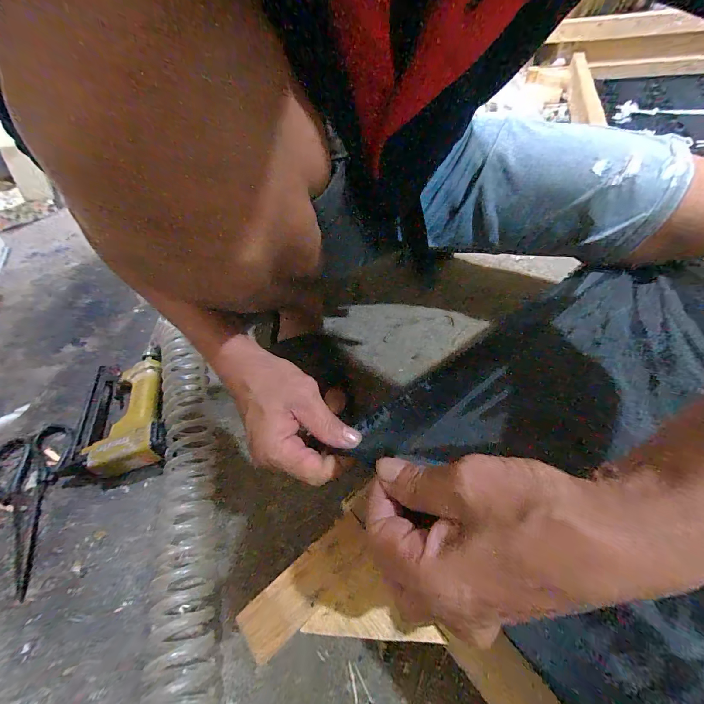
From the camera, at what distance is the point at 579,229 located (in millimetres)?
392

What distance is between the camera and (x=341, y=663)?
29.5cm

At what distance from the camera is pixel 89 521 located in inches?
15.20

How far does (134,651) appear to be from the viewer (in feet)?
1.000

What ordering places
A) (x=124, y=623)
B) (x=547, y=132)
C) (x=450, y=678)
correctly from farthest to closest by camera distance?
(x=547, y=132) > (x=124, y=623) > (x=450, y=678)

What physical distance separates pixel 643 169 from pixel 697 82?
3.012 ft

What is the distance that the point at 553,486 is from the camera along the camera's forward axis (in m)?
0.132

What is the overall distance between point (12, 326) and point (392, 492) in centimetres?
87.3

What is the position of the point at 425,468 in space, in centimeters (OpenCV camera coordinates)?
(4.0, 6.3, 17.4)

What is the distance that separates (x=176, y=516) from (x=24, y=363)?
0.443 meters

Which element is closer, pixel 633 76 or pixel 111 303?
pixel 111 303

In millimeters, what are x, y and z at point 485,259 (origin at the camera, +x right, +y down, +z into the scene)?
(270, -187, 653)

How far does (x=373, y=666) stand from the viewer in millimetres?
291

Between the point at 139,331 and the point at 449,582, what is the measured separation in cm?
65.2

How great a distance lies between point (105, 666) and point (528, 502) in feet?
1.368

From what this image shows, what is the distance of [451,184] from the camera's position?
1.342ft

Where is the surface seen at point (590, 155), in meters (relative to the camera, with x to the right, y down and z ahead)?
(0.265, -0.218, 0.358)

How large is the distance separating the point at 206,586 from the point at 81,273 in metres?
0.791

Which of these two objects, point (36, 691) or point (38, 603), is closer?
point (36, 691)

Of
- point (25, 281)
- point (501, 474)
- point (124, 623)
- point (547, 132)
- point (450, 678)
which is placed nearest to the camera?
point (501, 474)

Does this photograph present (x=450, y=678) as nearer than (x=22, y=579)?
Yes

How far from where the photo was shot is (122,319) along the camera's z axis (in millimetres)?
637

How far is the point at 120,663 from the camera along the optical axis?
0.982 feet
